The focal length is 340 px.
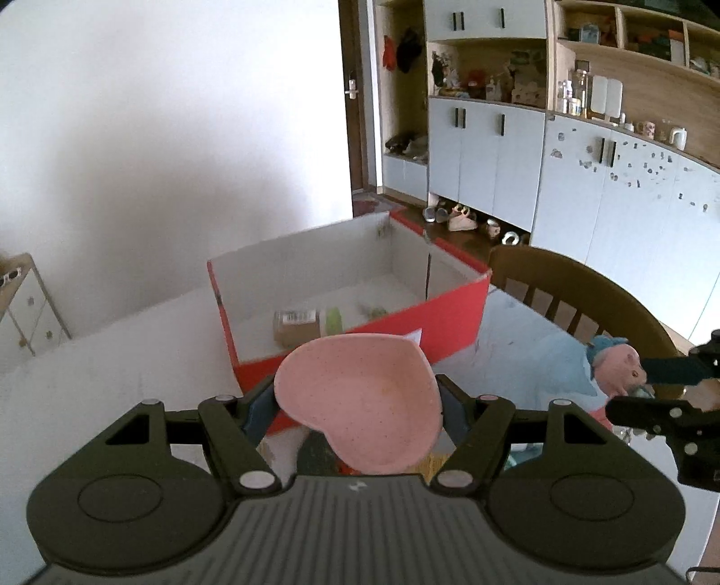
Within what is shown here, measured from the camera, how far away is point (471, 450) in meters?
0.068

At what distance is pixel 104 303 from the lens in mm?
977

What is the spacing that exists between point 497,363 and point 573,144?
168.6 centimetres

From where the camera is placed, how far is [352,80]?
245.3 centimetres

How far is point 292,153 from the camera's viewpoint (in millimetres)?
1130

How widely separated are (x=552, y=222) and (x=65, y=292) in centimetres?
238.6

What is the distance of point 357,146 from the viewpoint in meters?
2.823

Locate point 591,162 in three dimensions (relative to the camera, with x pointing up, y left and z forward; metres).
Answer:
(0.723, -1.242, 1.329)

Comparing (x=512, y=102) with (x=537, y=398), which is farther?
(x=512, y=102)

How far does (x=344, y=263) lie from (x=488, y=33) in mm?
1998

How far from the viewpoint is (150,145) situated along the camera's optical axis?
843 mm

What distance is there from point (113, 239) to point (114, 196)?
14.8cm

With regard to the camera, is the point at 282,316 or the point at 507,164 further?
the point at 507,164

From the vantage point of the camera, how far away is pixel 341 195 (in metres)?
1.331

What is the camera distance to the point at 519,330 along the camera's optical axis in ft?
1.347

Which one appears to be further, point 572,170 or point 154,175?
point 572,170

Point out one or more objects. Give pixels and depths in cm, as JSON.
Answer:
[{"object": "red box", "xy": [446, 324], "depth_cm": 33.7}, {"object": "pink dish", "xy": [360, 405], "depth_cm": 13.4}]

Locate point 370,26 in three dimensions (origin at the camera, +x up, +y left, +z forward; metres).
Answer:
(2.240, -0.134, 2.083)
